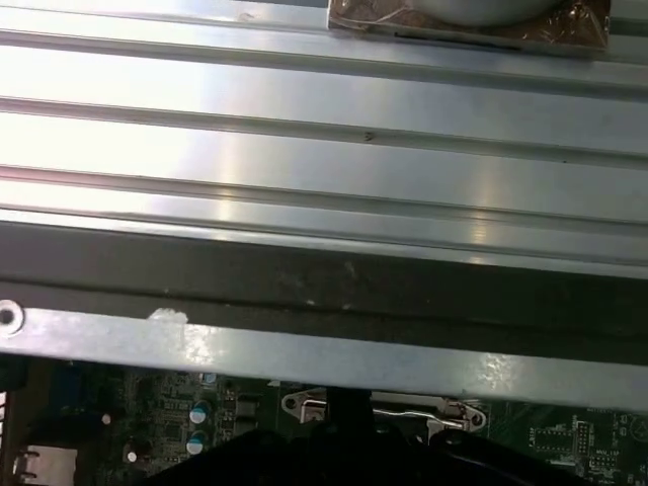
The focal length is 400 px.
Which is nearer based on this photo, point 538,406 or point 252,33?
point 538,406

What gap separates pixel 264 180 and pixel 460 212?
0.113 meters

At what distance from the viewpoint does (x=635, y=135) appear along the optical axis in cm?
22.8

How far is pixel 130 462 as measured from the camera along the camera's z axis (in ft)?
0.656

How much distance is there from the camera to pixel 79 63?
233 millimetres

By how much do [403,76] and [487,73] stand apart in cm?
4.9

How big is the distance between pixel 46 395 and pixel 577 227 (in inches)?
11.36

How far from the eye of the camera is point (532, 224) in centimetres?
22.6

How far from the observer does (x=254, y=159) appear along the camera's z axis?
9.09 inches

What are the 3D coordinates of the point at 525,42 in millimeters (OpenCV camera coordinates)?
(114, -114, 221)

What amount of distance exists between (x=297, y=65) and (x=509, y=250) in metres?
0.162

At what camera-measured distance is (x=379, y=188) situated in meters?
0.230

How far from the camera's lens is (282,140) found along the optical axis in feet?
0.761

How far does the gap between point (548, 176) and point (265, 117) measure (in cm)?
16.5

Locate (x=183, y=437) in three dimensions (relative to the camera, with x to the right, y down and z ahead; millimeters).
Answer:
(-70, 96, 201)

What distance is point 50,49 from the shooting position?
233 mm

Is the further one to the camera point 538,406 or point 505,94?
point 505,94

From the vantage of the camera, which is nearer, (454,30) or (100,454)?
(100,454)

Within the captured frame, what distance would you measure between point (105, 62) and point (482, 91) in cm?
22.1

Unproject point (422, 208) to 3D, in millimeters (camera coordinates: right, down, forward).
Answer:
(58, -22, 229)

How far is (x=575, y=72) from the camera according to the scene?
231mm
